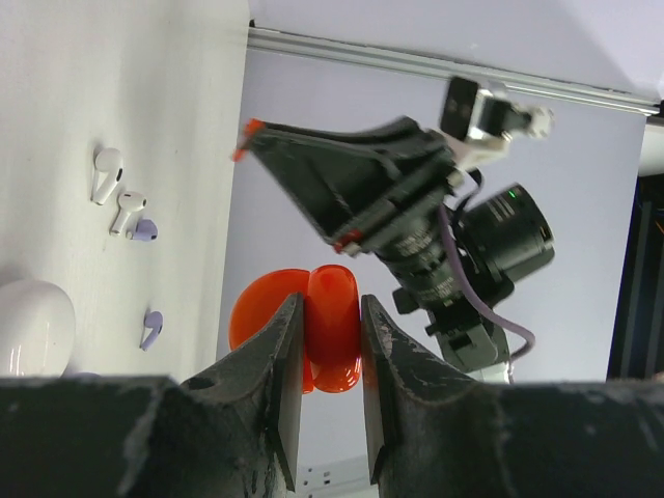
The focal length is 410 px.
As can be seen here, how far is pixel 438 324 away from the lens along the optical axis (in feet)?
1.116

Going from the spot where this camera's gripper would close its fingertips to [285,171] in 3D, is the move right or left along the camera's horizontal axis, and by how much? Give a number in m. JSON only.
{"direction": "left", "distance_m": 0.029}

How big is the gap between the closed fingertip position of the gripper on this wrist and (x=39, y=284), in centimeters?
12.0

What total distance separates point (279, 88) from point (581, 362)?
0.924 metres

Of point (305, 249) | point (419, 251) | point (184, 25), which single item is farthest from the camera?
point (305, 249)

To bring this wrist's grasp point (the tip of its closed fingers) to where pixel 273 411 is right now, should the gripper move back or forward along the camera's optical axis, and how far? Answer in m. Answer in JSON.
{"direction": "back", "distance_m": 0.079}

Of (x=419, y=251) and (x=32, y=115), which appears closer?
(x=32, y=115)

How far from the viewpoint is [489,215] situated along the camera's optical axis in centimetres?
30.0

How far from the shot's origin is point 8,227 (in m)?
0.158

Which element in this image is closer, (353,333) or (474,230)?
(353,333)

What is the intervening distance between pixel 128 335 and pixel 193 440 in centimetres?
30.2

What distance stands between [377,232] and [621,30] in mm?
730

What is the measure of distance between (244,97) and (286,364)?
32.47 inches

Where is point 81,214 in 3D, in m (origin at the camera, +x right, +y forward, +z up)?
(-0.137, 0.213, 0.018)

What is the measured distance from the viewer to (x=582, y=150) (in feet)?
3.026

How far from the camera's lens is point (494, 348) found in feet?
1.103

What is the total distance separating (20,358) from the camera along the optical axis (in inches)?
5.70

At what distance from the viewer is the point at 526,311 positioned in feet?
3.023

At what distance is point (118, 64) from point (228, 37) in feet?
1.270

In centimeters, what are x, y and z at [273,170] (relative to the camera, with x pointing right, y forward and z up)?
(-3.9, 24.3, 4.7)

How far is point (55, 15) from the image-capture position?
0.570ft

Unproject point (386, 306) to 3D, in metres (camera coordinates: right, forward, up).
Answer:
(0.103, 0.871, -0.125)

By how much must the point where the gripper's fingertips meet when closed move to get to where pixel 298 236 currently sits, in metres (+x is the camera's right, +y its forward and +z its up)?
(-0.081, 0.692, 0.044)

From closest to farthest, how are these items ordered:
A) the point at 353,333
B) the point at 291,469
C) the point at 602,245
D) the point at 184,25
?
the point at 291,469 → the point at 353,333 → the point at 184,25 → the point at 602,245

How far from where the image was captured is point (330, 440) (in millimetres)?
853

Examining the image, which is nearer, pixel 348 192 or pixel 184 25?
pixel 348 192

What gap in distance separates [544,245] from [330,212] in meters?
0.164
